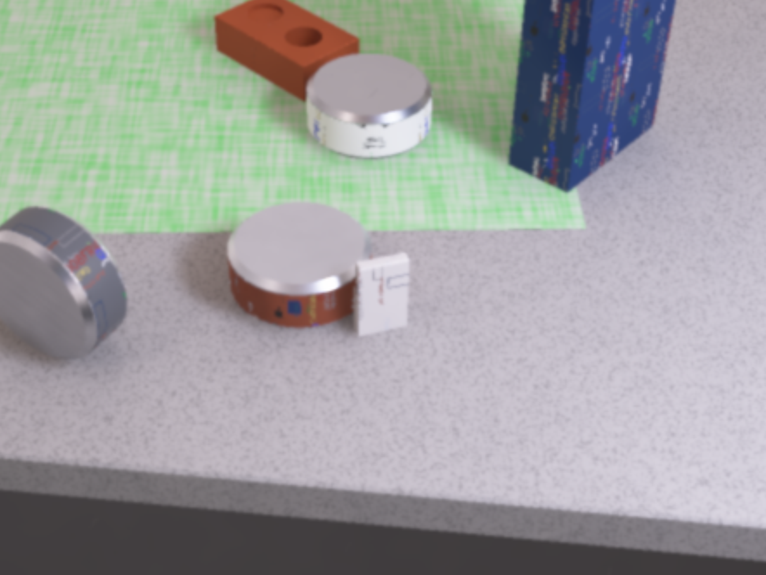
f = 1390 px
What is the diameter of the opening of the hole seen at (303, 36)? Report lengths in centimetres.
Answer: about 3 cm
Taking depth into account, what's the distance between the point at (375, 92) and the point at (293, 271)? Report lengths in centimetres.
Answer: about 19 cm
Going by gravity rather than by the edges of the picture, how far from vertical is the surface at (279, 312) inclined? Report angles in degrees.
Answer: about 0°
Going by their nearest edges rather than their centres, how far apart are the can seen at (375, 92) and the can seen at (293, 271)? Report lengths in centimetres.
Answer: about 9 cm
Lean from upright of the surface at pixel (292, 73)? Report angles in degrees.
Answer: about 1°
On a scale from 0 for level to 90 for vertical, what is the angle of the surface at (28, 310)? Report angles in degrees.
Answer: about 90°
